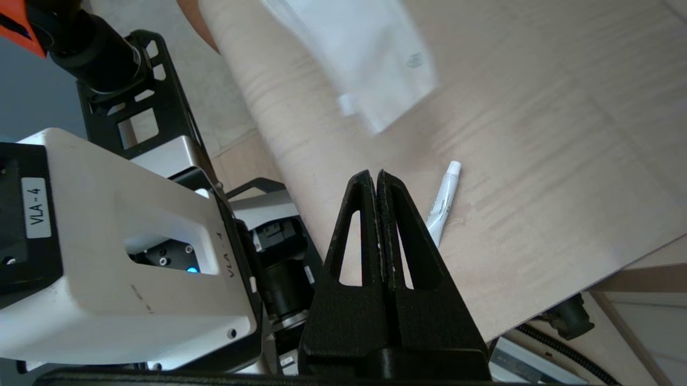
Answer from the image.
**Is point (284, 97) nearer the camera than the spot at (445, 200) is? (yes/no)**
no

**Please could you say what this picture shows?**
It shows a robot gripper's view of a light-coloured table with a small white tube and a white packet on it, beside some white and black robotic equipment.

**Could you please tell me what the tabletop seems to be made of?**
Light wood or a wood-look laminate

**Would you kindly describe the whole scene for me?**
A black two-fingered gripper points down over a pale, wood-look tabletop, with a slim white tube lying near its tips. A blurry white packet is at the top of the table. To the left there is white and black robotic equipment with a label reading "VLA - 4".

